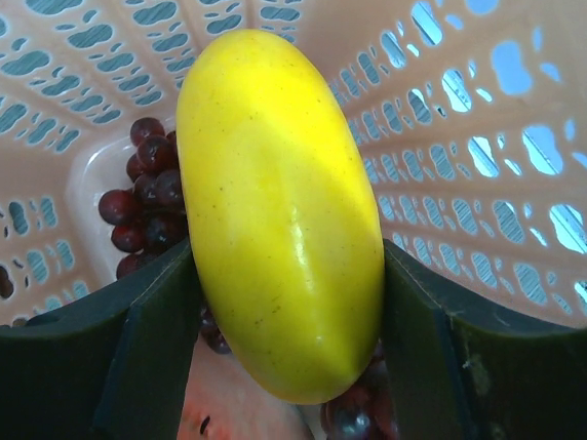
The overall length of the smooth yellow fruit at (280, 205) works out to 10.9 centimetres.
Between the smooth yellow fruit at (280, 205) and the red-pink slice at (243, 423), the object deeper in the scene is the red-pink slice.
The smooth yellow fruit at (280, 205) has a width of 5.5 centimetres.
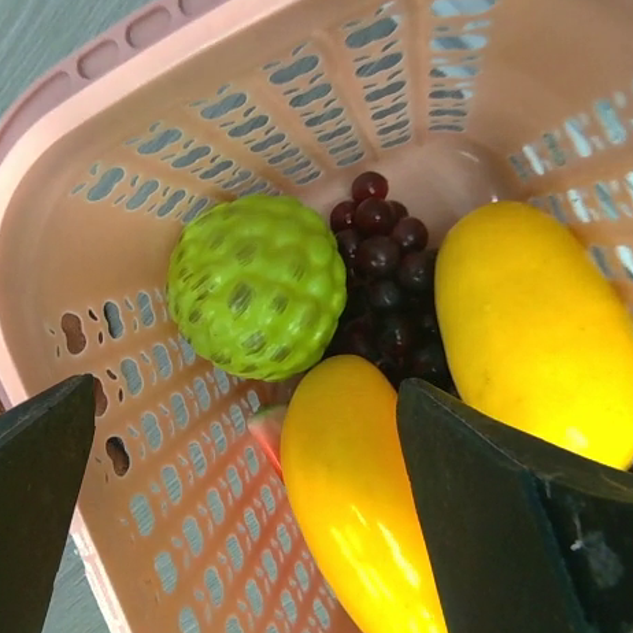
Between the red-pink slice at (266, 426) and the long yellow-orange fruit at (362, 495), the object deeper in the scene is the red-pink slice.
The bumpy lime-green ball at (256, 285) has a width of 7.1 centimetres.
